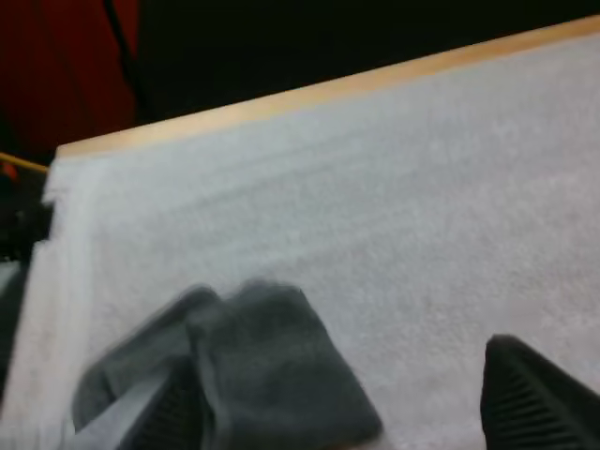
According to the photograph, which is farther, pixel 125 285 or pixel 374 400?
pixel 125 285

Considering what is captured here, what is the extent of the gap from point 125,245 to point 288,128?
231 millimetres

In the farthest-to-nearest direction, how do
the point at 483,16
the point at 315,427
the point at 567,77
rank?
1. the point at 483,16
2. the point at 567,77
3. the point at 315,427

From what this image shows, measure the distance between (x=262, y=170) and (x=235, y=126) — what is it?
110mm

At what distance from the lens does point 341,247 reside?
0.522 meters

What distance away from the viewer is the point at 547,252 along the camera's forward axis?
47.9 cm

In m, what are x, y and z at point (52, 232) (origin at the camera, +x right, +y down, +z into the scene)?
(-0.275, -0.002, 0.607)

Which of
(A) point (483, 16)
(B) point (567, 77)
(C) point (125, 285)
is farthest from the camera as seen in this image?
(A) point (483, 16)

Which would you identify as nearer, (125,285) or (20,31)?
(125,285)

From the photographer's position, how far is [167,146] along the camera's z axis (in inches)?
27.12

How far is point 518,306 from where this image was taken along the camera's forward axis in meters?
0.444

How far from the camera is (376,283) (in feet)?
1.589

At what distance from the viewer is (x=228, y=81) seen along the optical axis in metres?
1.069

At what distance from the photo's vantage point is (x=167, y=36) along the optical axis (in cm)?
109.1

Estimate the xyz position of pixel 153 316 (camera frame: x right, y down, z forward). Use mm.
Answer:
(-139, 71, 497)

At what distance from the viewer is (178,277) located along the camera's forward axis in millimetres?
528

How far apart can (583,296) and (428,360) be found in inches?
5.16

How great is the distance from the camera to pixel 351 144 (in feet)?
2.064

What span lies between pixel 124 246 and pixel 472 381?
35.4 cm

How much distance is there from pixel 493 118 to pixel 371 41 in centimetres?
49.3

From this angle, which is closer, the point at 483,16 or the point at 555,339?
the point at 555,339

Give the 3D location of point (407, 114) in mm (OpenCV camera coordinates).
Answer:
(108, -138, 654)

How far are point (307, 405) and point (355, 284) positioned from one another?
0.123 m
